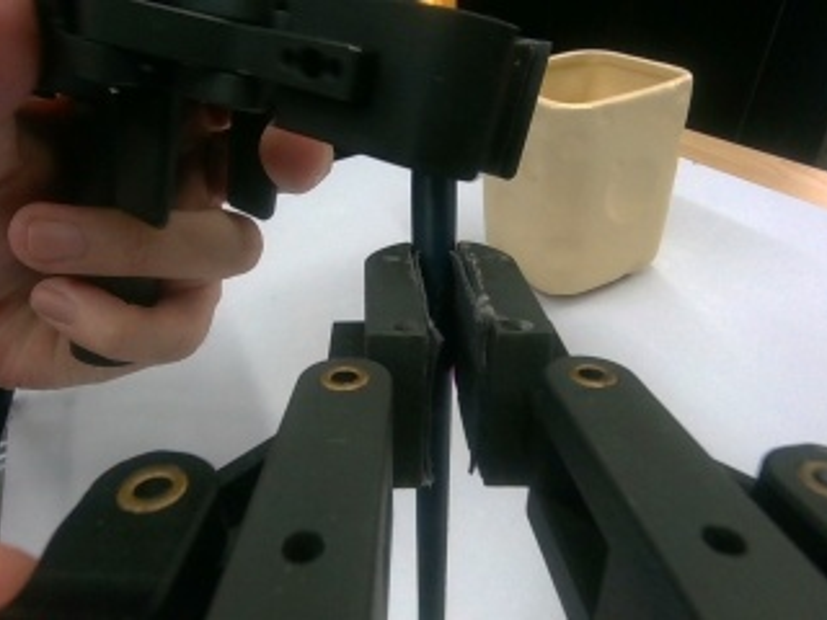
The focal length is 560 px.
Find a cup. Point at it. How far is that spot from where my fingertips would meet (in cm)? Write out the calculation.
Where the fingertips would meet: at (438, 342), depth ≈ 11.2 cm
Cup: at (575, 213), depth ≈ 27.9 cm
Forward = object depth - fingertip depth = 27.9 - 11.2 = 16.7 cm
Right of the fingertips ≈ 8.1 cm
Down from the fingertips ≈ -5.4 cm
Distance = √(forward² + right² + down²) = √(16.7² + 8.1² + (-5.4)²) = 19.3 cm
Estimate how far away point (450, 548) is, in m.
0.20
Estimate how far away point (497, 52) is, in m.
0.07
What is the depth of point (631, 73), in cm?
30.1
